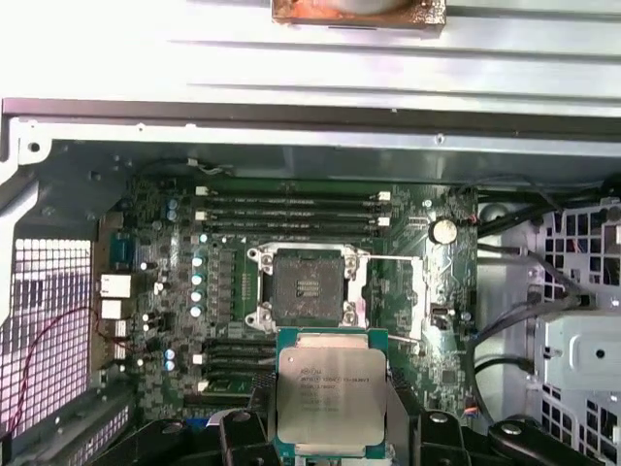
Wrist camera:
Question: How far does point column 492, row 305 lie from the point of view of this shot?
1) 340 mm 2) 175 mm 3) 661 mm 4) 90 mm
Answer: 1

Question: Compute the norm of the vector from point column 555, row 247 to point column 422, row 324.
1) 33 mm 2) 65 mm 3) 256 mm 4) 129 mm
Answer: 4

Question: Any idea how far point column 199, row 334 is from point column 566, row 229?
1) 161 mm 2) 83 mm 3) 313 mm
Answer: 3

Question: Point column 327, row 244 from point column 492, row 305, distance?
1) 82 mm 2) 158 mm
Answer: 2

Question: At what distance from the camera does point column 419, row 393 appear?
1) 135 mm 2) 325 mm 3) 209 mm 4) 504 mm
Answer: 2

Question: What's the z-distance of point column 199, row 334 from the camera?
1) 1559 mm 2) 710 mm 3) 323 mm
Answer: 3

